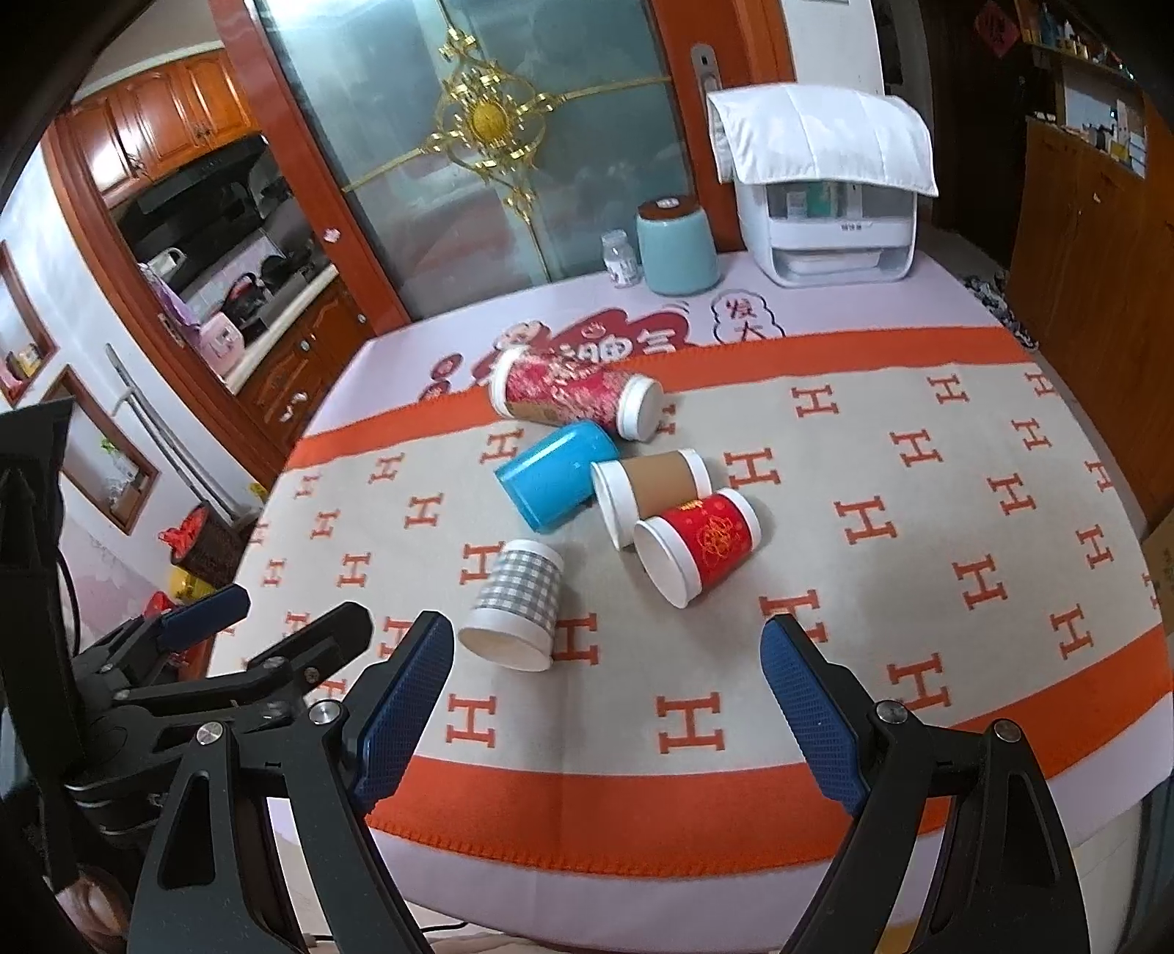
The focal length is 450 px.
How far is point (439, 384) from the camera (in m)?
0.64
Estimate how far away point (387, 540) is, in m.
0.47
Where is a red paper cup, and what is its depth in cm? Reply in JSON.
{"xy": [687, 548], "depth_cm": 30.4}
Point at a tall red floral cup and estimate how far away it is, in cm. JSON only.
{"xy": [532, 385], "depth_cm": 45.0}
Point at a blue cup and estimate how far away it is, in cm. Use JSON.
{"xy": [548, 478], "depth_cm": 38.9}
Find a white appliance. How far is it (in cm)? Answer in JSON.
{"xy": [829, 170], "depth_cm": 39.0}
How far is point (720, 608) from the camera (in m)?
0.34
